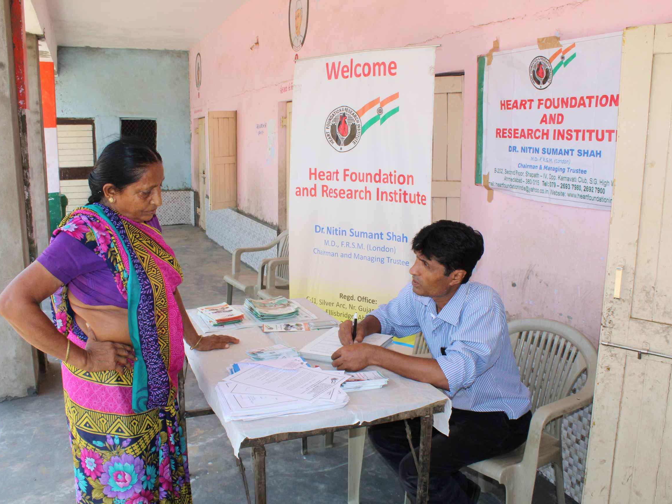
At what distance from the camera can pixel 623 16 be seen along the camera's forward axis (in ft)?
7.78

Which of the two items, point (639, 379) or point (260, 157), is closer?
point (639, 379)

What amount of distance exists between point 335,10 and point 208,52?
219 inches

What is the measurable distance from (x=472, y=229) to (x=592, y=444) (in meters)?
0.95

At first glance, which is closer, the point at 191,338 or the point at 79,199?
the point at 191,338

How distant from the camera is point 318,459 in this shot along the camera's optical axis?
9.78ft

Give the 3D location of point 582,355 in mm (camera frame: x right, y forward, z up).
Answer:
(1001, 2321, -423)

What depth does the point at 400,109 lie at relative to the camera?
9.99 feet

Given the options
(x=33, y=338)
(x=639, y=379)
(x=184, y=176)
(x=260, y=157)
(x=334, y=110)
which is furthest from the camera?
(x=184, y=176)

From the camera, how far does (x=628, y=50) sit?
76.8 inches

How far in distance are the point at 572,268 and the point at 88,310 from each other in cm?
211

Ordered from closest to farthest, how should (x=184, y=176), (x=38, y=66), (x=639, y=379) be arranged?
(x=639, y=379) → (x=38, y=66) → (x=184, y=176)

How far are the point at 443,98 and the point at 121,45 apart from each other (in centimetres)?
936

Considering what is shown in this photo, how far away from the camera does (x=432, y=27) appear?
3602mm

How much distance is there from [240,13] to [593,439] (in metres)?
7.22

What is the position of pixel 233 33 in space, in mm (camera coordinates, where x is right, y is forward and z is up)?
(-1467, 8187, 3129)

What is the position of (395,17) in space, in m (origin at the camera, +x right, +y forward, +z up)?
(0.42, 3.99, 1.64)

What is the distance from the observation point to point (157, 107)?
1147cm

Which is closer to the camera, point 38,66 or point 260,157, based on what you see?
point 38,66

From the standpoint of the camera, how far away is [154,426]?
1799 millimetres

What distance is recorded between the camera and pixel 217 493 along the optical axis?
2659mm

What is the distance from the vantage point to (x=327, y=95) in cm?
333

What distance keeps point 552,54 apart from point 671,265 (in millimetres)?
1213
